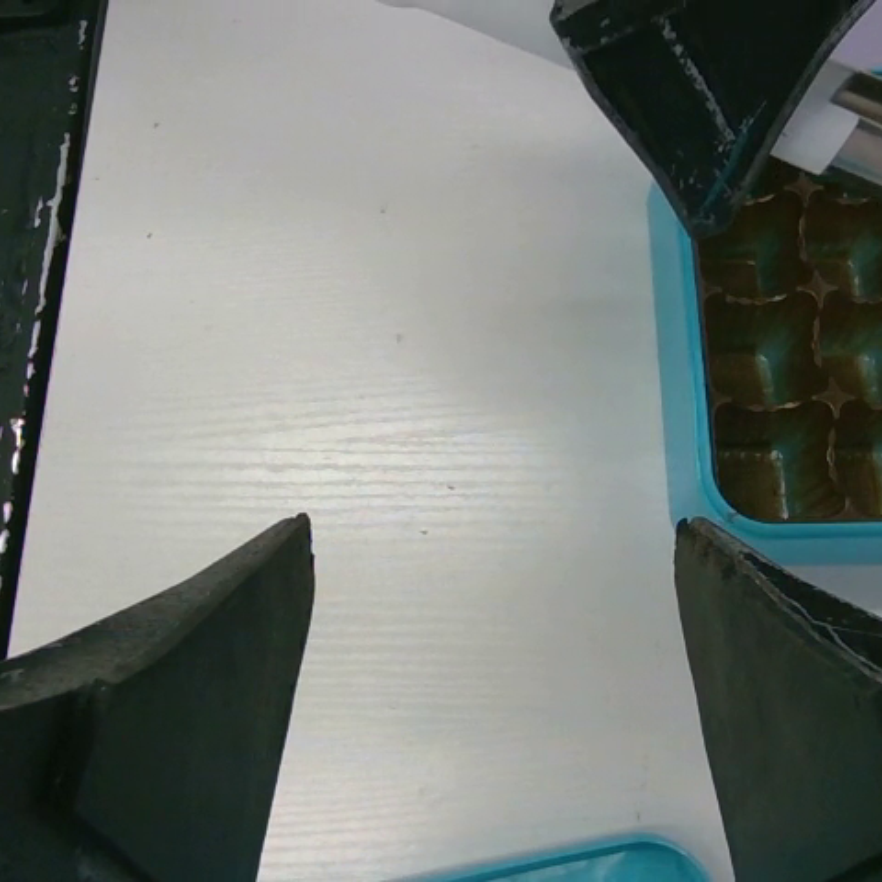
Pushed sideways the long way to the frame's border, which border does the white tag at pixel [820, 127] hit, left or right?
Left.

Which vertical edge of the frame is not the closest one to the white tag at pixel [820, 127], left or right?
Left.

